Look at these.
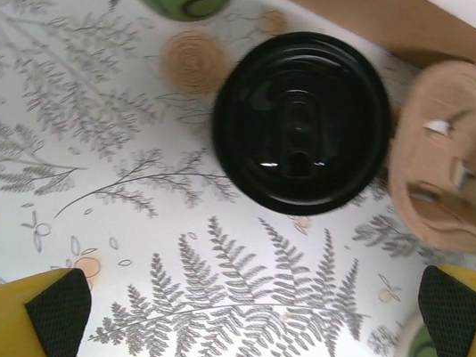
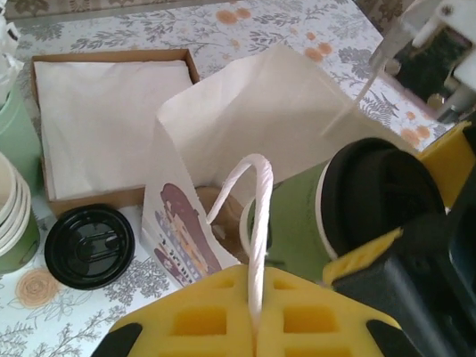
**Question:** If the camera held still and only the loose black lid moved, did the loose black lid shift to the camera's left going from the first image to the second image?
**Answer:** yes

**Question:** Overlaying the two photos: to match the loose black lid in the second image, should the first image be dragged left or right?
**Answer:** left

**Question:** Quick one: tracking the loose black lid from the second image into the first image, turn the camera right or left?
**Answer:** right

